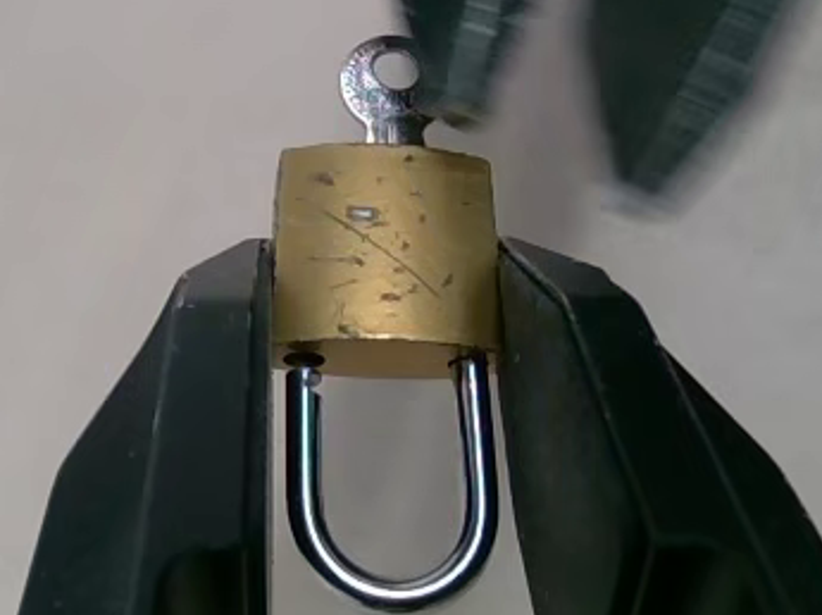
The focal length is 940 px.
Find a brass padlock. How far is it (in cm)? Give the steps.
Pixel: (382, 220)
Edges: (385, 36), (385, 609)
Span in the image = 609 - 36 = 573 px
Real span ≈ 6.1 cm
Distance = focal length × real span / span in the image = 940 × 6.1 / 573 = 10.0 cm
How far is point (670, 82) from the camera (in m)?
0.088
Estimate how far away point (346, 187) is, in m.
0.100
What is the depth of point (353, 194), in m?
0.099
